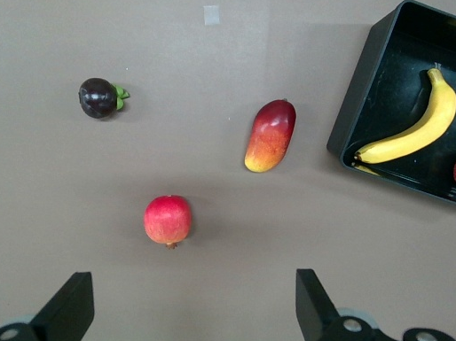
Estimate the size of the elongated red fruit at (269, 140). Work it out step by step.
Physical size ≈ 11.5 cm
Edges: (262, 171), (279, 100)
Size in pixels = √((279 − 262)² + (171 − 100)²) = 73 px
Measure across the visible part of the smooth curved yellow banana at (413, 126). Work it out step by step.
Physical size ≈ 16.2 cm
Edges: (383, 161), (450, 86)
Size in pixels = √((450 − 383)² + (161 − 86)²) = 101 px
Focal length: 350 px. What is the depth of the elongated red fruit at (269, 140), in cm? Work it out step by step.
Depth = focal length × physical size ÷ size in pixels = 350 × 11.5 ÷ 73 = 55.1 cm
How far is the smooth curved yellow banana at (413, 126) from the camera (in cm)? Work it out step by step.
Depth = focal length × physical size ÷ size in pixels = 350 × 16.2 ÷ 101 = 56.1 cm
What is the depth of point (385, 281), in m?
0.620
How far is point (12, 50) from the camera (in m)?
0.560
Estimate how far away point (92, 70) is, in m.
0.564
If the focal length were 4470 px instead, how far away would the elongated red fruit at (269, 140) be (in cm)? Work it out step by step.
Depth = focal length × physical size ÷ size in pixels = 4470 × 11.5 ÷ 73 = 704.2 cm
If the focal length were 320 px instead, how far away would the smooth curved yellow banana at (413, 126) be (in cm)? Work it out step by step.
Depth = focal length × physical size ÷ size in pixels = 320 × 16.2 ÷ 101 = 51.3 cm
